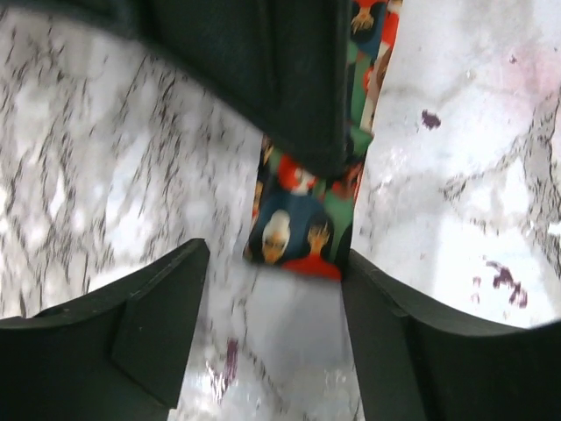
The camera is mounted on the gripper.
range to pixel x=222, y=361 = 5.9 inches
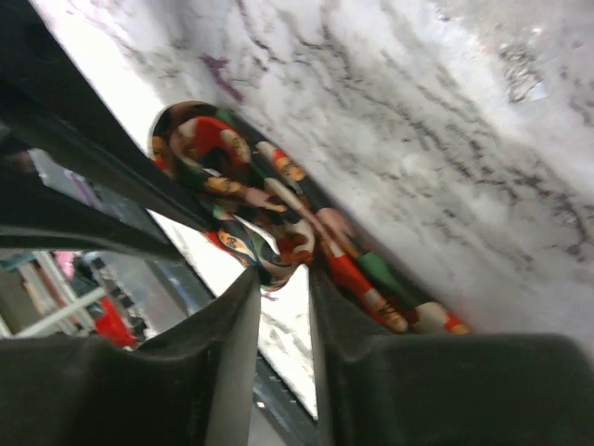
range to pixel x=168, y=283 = 16.8 inches
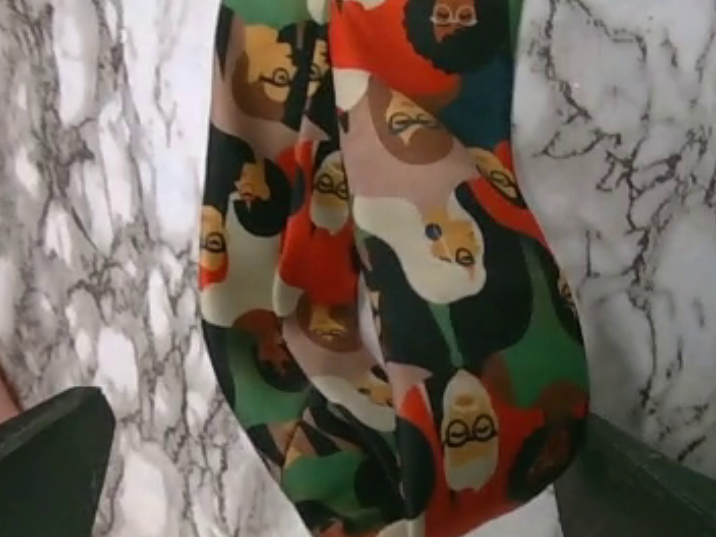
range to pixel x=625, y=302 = 5.5 inches
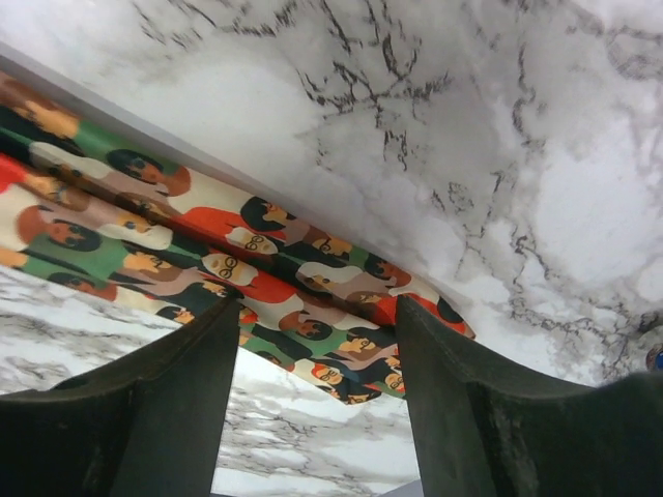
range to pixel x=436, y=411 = 3.5 inches
